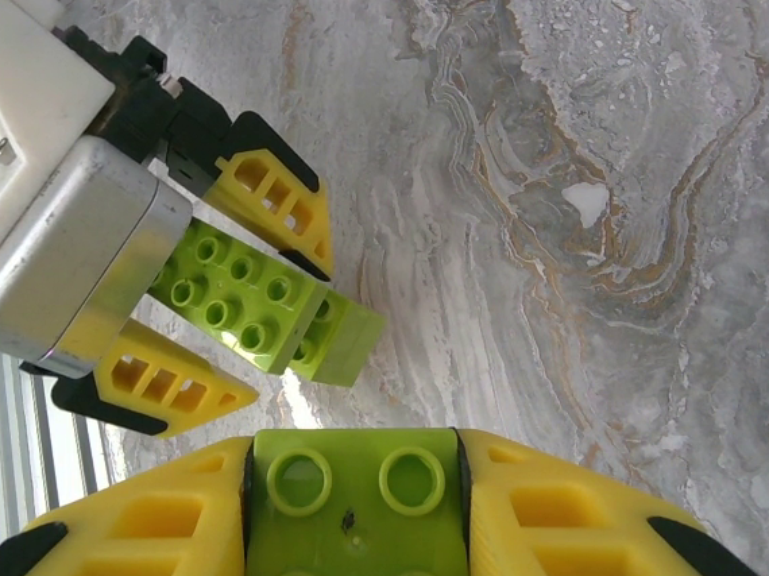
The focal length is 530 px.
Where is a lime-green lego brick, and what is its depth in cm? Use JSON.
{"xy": [248, 301], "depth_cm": 16.5}
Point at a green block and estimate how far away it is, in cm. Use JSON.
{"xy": [351, 505], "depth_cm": 7.6}
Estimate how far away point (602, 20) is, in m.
0.258
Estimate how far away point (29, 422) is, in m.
0.333
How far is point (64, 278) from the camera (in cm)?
13.6
